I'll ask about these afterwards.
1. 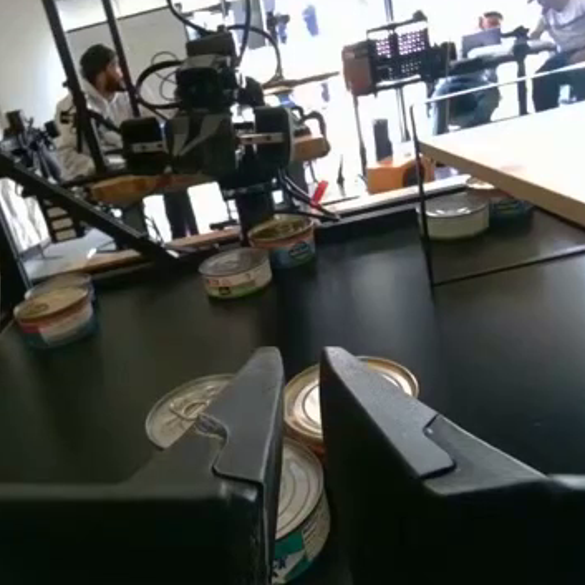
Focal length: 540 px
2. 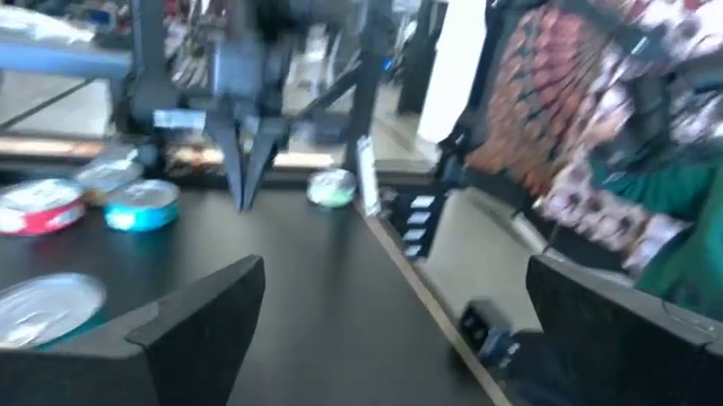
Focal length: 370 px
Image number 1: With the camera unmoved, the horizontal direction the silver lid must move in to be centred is right.
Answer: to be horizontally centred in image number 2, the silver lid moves right.
